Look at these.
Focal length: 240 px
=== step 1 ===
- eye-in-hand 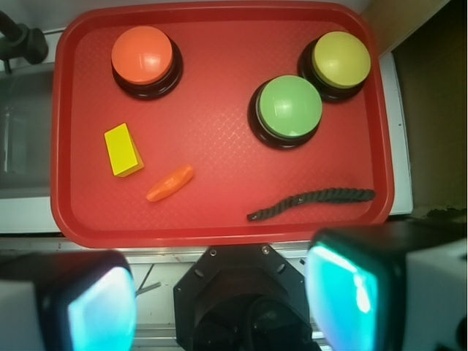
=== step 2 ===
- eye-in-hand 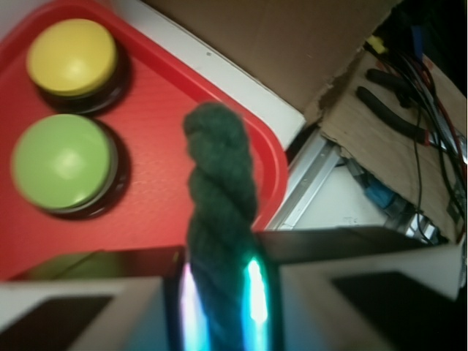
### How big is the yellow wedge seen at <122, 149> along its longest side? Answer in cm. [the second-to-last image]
6.0

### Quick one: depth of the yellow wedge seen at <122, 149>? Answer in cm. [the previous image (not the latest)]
28.2

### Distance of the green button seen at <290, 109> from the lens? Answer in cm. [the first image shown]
26.5

